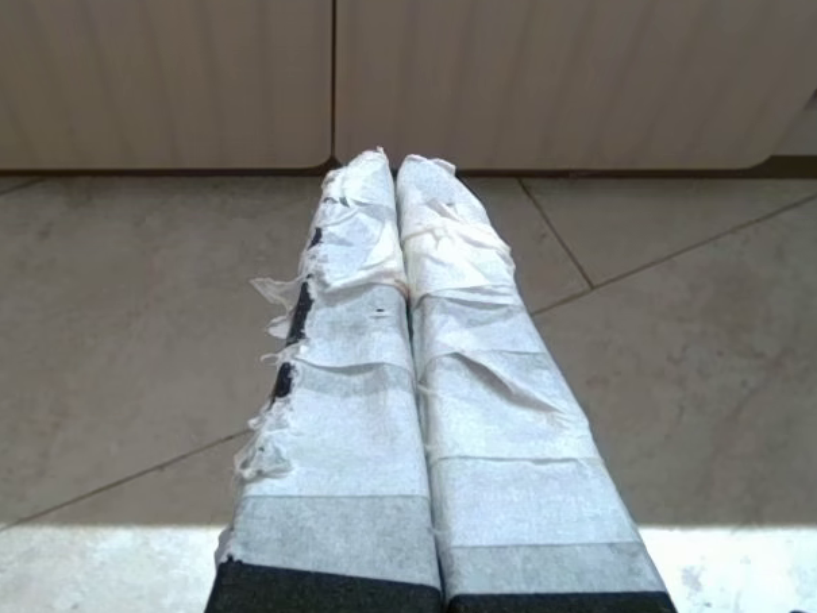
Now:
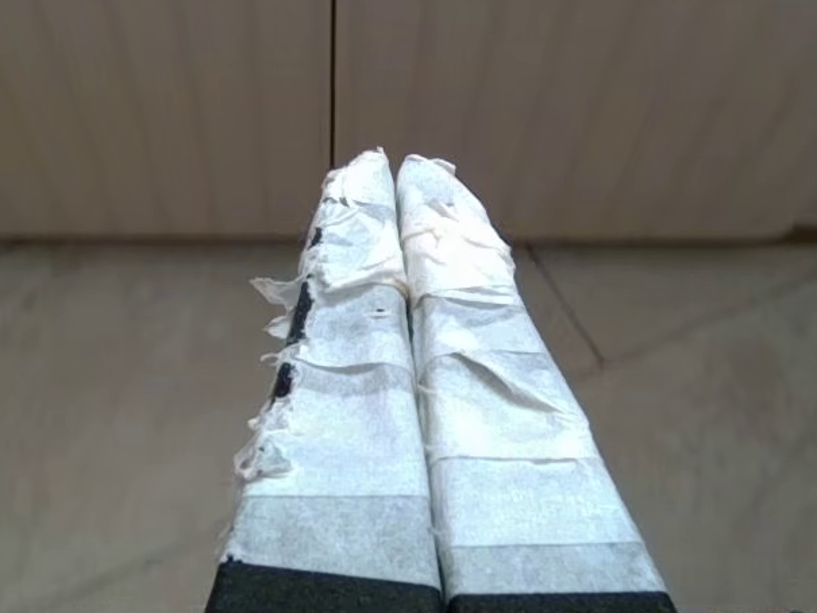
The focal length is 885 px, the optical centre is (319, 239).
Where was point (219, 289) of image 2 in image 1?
[227, 219]
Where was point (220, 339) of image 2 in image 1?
[228, 265]
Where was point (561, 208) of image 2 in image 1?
[547, 143]
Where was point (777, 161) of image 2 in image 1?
[753, 85]
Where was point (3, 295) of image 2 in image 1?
[20, 227]
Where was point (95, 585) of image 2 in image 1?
[111, 487]
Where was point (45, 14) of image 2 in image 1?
out of view
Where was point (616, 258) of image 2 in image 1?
[604, 190]
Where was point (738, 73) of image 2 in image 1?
out of view
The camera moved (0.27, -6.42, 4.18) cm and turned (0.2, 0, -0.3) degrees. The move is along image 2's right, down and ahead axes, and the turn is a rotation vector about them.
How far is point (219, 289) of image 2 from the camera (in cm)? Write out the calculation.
In image 1: (227, 219)
Lens distortion: small
Corrected for the turn = (227, 219) rotated by (-0.2, 0, 0.3) degrees = (227, 222)
Shift in y = 222 - 289 = -67 px
Pixels from centre = 222 - 239 = -17 px
Depth = (focal length * move down - pixels from centre * move ahead) / shift = (885 * (-6.42) - (-17) * 4.18) / (-67) = (-5681.7 - (-71.06)) / (-67) = -5610.64 / (-67) = 83.7 cm
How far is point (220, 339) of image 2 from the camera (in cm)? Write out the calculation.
In image 1: (228, 265)
Lens distortion: small
Corrected for the turn = (228, 265) rotated by (-0.2, 0, 0.3) degrees = (228, 268)
Shift in y = 268 - 339 = -71 px
Pixels from centre = 268 - 239 = 29 px
Depth = (focal length * move down - pixels from centre * move ahead) / shift = (885 * (-6.42) - 29 * 4.18) / (-71) = (-5681.7 - 121.22) / (-71) = -5802.92 / (-71) = 81.7 cm
